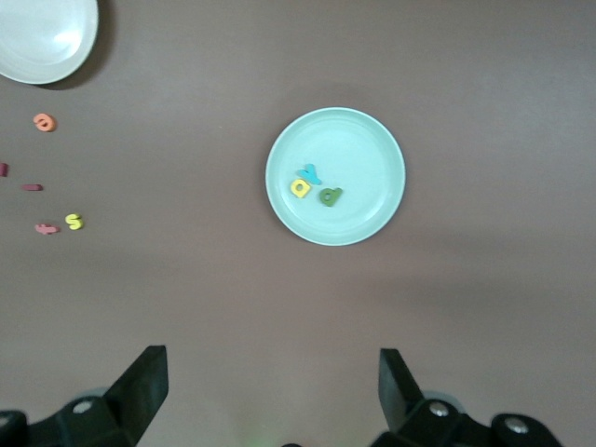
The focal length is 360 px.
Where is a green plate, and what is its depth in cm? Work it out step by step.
Pixel: (359, 149)
Endpoints: (265, 176), (405, 176)
Apparent size = 405 - 265 = 140 px
True size ≈ 20.0 cm
Depth = focal length × true size / apparent size = 360 × 20.0 / 140 = 51.4 cm
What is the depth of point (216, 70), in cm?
51.5
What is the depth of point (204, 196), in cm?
55.8
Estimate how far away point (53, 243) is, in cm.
58.8
